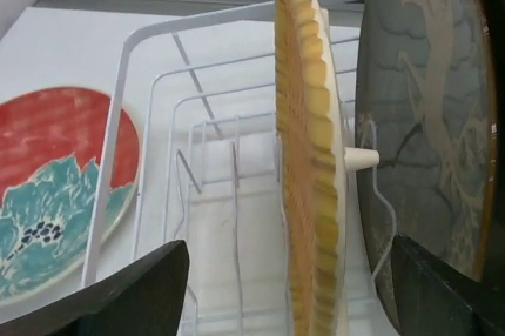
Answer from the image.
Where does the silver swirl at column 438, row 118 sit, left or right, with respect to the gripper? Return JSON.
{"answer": "right"}
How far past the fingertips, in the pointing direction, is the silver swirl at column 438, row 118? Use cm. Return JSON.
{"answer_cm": 7.2}
